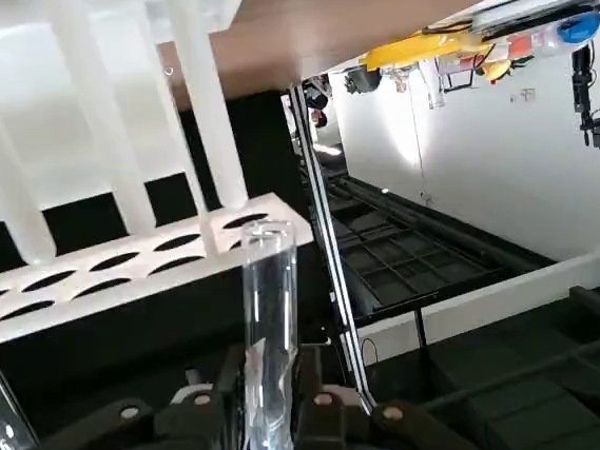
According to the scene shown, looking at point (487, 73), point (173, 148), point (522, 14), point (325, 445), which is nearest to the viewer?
point (325, 445)

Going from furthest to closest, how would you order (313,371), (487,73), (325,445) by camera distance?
1. (487,73)
2. (313,371)
3. (325,445)

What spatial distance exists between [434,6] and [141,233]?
0.35m

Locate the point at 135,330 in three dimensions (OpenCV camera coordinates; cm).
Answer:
(-55.7, 35.7, 136.7)

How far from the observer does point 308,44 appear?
1.353 feet

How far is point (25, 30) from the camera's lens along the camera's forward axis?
0.399 feet

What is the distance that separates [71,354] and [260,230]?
1484mm

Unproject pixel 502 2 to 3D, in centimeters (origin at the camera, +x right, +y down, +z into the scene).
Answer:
(24.6, -27.1, 50.1)

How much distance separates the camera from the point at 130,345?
1.38 metres

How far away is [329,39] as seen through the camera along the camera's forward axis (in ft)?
1.36

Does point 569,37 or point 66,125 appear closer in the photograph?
point 66,125

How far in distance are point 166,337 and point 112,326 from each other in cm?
17.9

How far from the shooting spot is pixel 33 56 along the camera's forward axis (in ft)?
0.44

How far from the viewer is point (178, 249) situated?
167mm

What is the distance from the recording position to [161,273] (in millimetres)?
140

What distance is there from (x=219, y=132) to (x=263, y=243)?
3.6 cm

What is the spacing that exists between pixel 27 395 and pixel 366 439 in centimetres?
162.1

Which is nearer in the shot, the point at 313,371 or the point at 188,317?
the point at 313,371

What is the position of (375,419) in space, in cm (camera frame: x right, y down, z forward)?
(1.9, 4.9, 10.2)

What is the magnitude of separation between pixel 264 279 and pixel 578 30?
2.780ft

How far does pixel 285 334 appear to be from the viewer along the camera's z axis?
13.3 cm

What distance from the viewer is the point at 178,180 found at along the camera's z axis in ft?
4.18

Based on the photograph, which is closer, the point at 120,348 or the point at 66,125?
the point at 66,125
